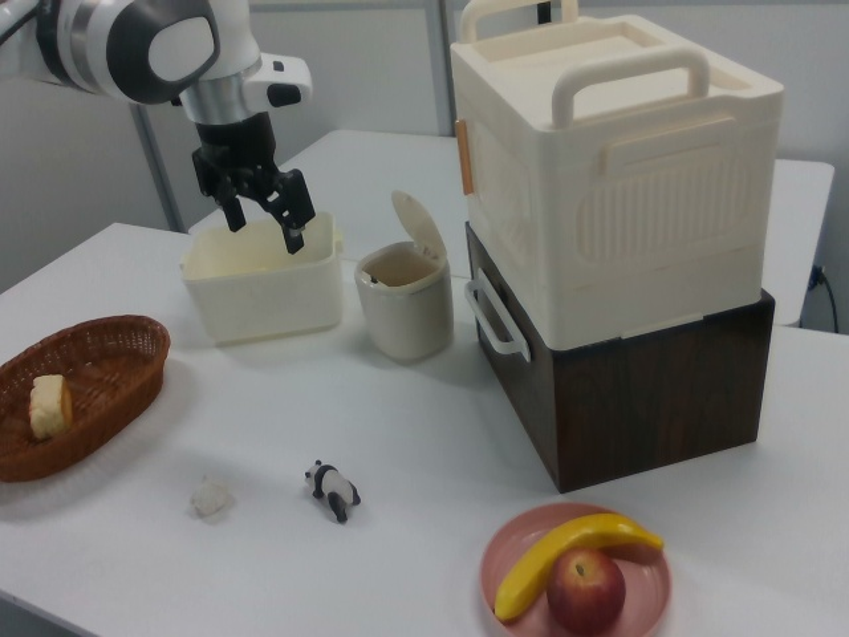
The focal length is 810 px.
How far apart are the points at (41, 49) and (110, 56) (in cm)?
8.7
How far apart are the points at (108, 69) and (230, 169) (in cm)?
18.5
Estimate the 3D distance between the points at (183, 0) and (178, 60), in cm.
5.0
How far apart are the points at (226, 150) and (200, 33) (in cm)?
14.2
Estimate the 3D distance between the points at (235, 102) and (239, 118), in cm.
1.7
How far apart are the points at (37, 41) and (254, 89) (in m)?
0.189
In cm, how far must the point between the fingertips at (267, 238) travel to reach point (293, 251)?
5.0
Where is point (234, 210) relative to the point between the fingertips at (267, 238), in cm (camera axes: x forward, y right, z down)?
0.3, -3.9, -3.3
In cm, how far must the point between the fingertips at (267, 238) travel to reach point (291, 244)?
5.2
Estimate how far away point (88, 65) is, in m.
0.671
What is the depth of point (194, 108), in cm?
78.2
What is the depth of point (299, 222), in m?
0.857
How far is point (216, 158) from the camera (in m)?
0.825
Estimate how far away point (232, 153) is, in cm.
81.6
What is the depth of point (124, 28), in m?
0.649
